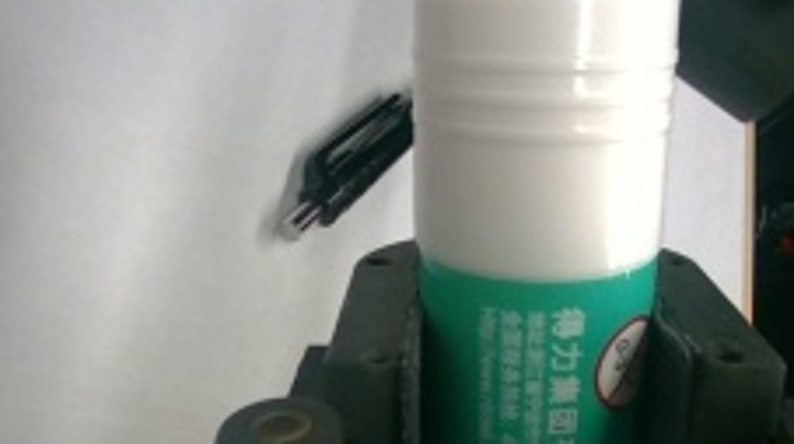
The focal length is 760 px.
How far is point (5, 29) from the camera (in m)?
0.133
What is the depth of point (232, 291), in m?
0.169
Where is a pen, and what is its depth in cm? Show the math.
Location: (365, 148)
Opposite edges: (325, 144), (367, 186)
Span in pixels = √((367 - 325)² + (186 - 144)²) = 59 px
Real span ≈ 1.5 cm
Distance = focal length × real span / span in pixels = 760 × 1.5 / 59 = 19.3 cm
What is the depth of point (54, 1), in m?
0.141
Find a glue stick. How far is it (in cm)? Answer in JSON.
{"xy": [543, 61], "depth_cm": 7.0}
